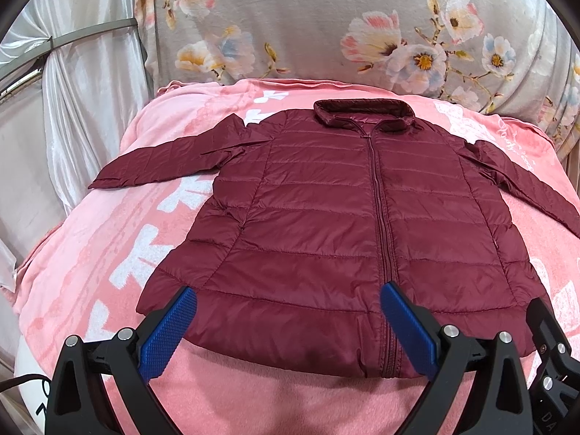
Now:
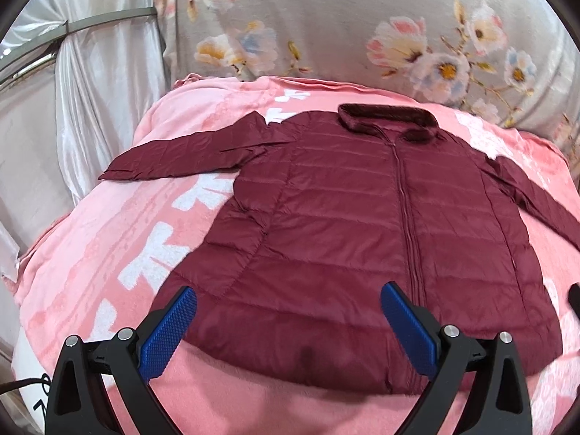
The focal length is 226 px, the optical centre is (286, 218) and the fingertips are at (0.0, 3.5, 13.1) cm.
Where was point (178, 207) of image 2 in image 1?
[163, 209]
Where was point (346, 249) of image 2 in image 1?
[318, 237]
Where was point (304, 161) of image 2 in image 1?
[280, 158]
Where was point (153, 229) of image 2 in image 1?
[140, 231]
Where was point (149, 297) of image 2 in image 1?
[138, 294]
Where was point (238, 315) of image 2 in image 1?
[216, 304]
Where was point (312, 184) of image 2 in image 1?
[287, 179]
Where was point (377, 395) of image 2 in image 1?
[353, 378]
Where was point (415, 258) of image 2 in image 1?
[388, 243]
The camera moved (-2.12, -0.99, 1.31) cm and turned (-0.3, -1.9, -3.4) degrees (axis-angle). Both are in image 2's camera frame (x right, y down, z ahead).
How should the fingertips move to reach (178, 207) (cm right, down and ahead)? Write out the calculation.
Match in image 1: (163, 209)
Lens distortion: too large to triangulate
Estimated depth: about 31.7 cm
Right of the camera: about -16.5 cm
Down from the camera: about -1.7 cm
From the fingertips = (right, down, depth) - fingertips = (-16.5, -1.7, 31.7) - (0.0, 3.5, 13.1) = (-16.5, -5.2, 18.6) cm
Would closing now pinch that exact spot? no
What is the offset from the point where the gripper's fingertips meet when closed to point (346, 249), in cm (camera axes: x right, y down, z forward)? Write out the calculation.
Match in image 1: (318, 237)
Lens distortion: too large to triangulate
Estimated depth: about 22.8 cm
Right of the camera: about 6.2 cm
Down from the camera: about 3.2 cm
From the fingertips = (right, down, depth) - fingertips = (6.2, 3.2, 22.8) - (0.0, 3.5, 13.1) = (6.2, -0.3, 9.7) cm
Would closing now pinch that exact spot? no
